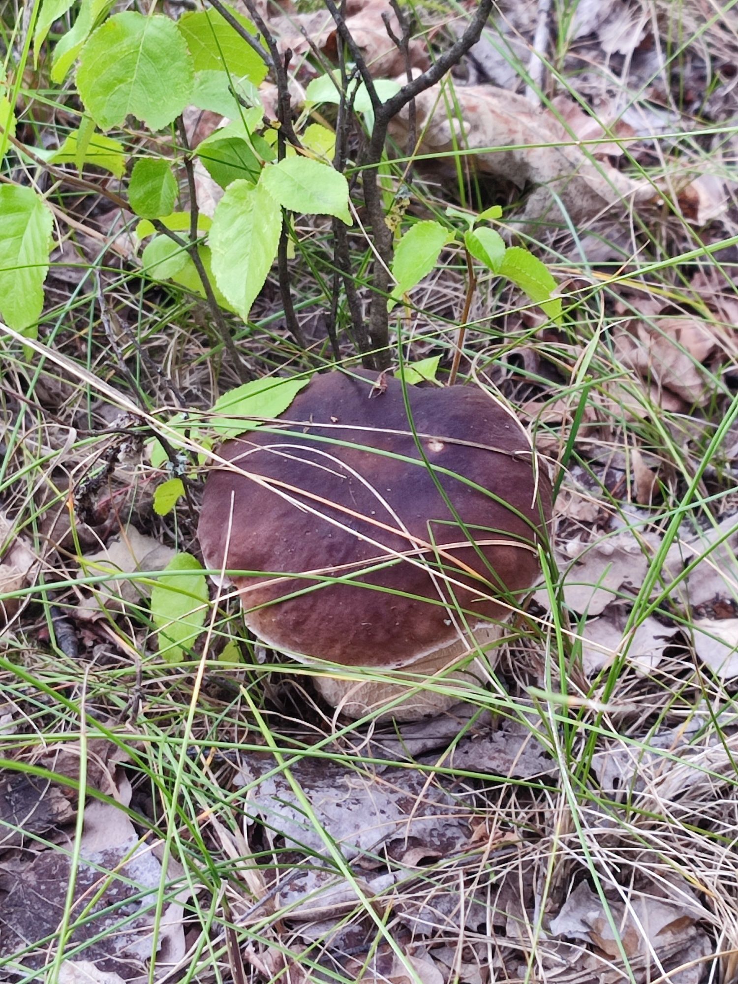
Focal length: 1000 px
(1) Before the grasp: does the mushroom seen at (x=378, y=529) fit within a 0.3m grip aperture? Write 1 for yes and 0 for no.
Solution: 1
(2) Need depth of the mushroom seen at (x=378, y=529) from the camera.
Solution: 0.330m
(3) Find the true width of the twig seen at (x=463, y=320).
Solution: 0.003m
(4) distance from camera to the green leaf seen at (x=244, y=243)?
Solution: 0.303m
